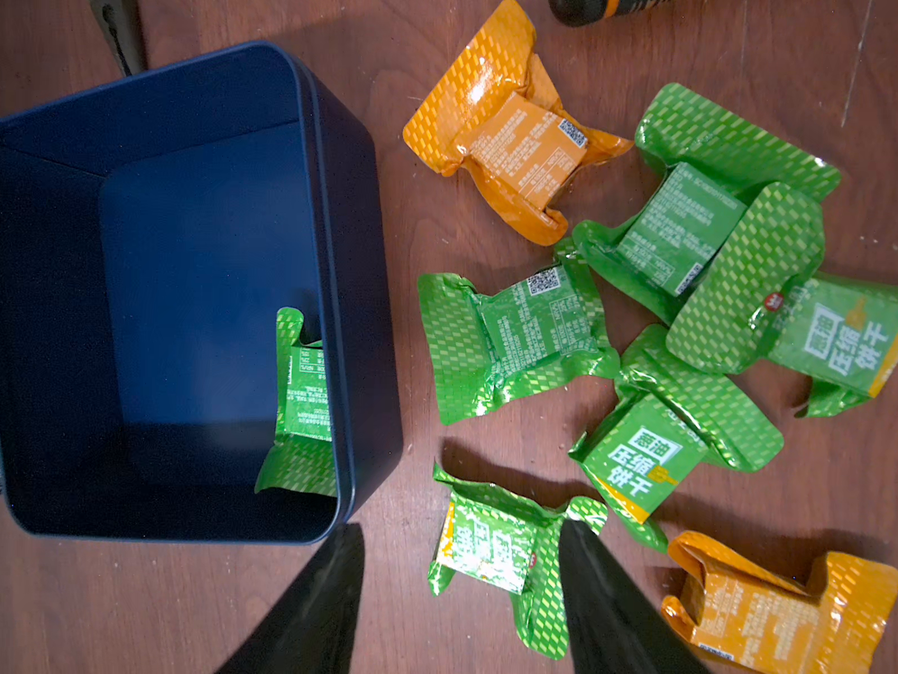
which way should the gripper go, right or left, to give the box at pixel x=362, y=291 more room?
Right
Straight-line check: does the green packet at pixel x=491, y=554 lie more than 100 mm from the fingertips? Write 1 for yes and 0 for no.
0
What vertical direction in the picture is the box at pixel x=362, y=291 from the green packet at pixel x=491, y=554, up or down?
Up
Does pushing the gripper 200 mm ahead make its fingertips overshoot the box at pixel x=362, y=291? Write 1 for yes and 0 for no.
1
